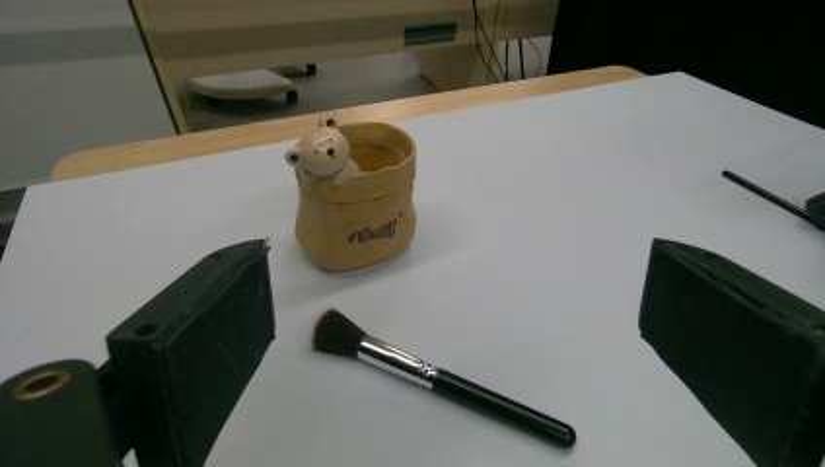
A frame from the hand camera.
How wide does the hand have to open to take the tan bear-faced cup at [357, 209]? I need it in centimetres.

7.0 centimetres

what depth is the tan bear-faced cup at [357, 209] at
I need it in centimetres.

25.5 centimetres

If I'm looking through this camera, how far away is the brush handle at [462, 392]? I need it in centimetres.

21.6 centimetres

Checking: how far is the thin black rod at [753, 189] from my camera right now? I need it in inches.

15.2 inches

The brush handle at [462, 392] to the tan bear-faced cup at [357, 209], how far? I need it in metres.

0.119 metres

